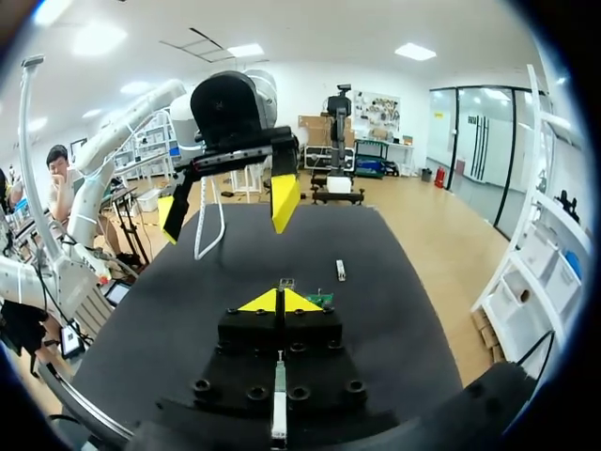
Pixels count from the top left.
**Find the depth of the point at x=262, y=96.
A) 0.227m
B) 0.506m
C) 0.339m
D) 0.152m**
A

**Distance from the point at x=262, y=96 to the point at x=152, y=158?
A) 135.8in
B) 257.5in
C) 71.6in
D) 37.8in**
A

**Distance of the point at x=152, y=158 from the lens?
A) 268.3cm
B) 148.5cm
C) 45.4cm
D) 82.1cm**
A

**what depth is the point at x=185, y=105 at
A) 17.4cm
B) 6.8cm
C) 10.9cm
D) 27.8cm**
D

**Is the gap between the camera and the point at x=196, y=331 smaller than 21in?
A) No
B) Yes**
B

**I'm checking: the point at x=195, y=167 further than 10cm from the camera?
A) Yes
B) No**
A

